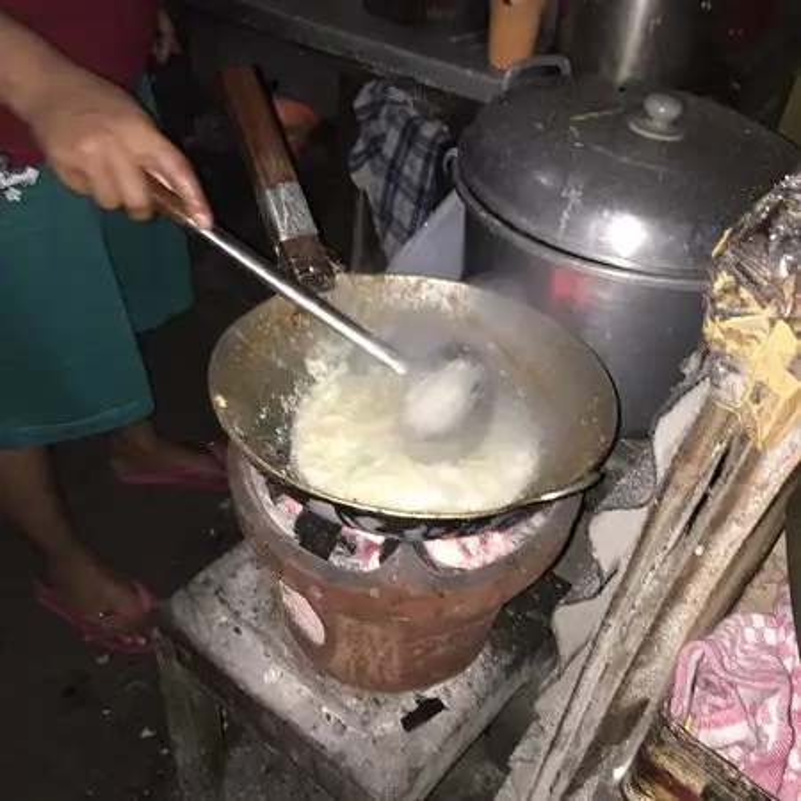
Report the depth value at the checkered cloth at (397, 162). I need it in m. Just the number.
Answer:
1.96
Report the depth value at the pink flip flop at (95, 623). I need it in m. Just the number.
Answer:
1.94
Report the depth value at the large wok. I need it in m. Just the number.
Answer:
1.39
Report the depth value at the metal ladle. I need it in m. Just the number.
Answer:
1.33
open gripper how much for the pink flip flop at (95, 623), in m? Just the number.
Answer:
0.10
